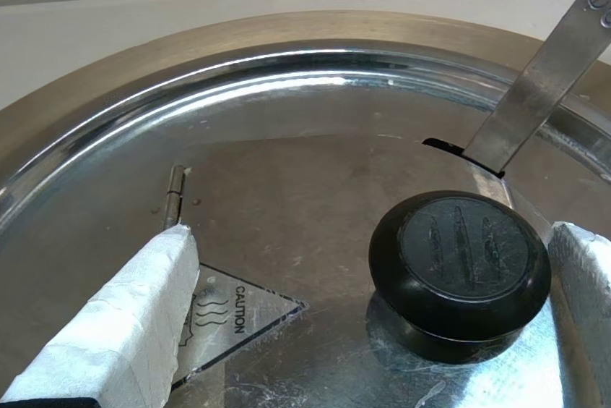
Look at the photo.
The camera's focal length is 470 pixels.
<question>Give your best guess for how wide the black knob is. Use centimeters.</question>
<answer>about 4.0 cm</answer>
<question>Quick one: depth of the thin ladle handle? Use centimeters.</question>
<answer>about 14.0 cm</answer>
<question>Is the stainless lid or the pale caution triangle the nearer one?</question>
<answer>the pale caution triangle</answer>
